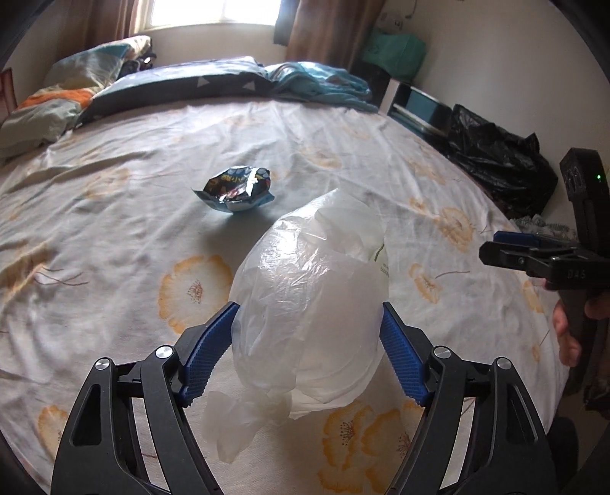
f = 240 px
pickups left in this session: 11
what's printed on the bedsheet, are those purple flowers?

No, the flowers are yellow-orange.

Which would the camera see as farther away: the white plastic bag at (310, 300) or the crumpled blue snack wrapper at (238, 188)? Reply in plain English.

That would be the crumpled blue snack wrapper.

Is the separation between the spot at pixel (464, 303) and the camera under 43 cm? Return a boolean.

True

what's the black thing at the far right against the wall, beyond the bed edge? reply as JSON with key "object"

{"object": "black plastic bag"}

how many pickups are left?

11 pickups

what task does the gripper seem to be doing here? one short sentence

It seems to be picking up trash from a bed, with a plastic bag between its jaws.

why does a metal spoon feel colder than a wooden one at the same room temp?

Metal conducts heat away from your hand faster than wood does.

